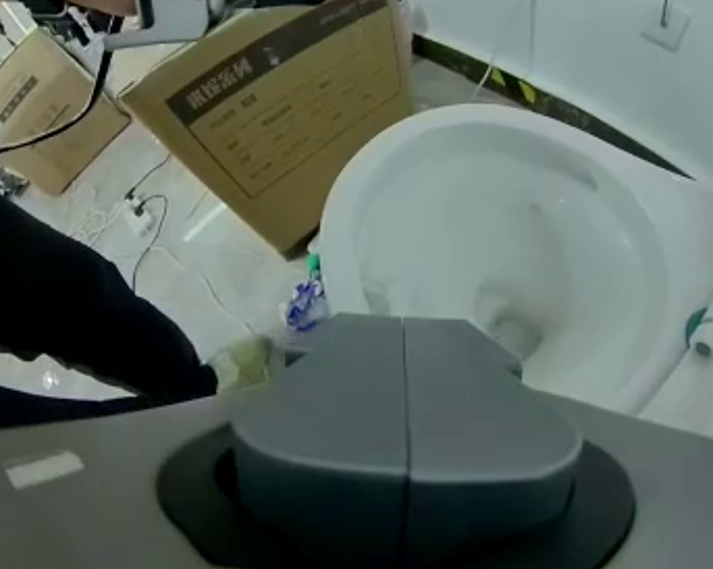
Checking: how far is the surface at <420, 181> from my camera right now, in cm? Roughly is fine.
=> 40 centimeters, roughly.
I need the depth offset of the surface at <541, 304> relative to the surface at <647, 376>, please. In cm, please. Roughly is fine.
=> 22 centimeters behind.
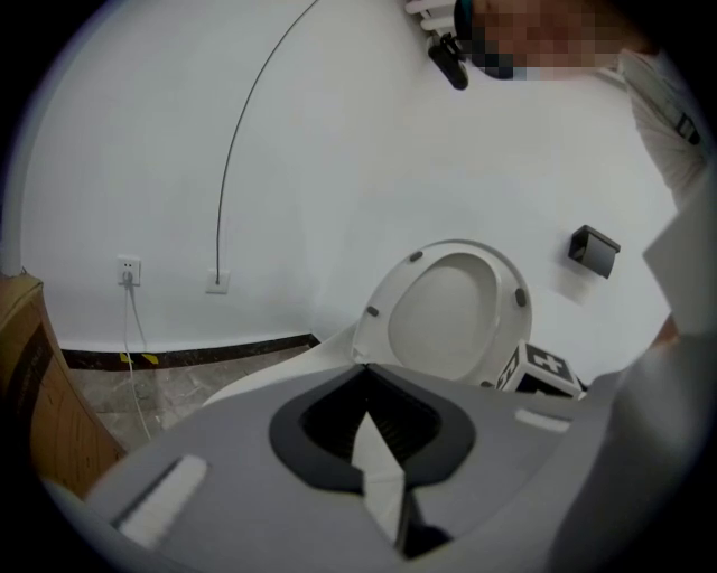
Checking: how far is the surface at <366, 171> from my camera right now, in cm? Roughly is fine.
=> 87 centimeters, roughly.
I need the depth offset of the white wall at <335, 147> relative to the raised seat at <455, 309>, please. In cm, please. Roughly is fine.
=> 31 centimeters behind.
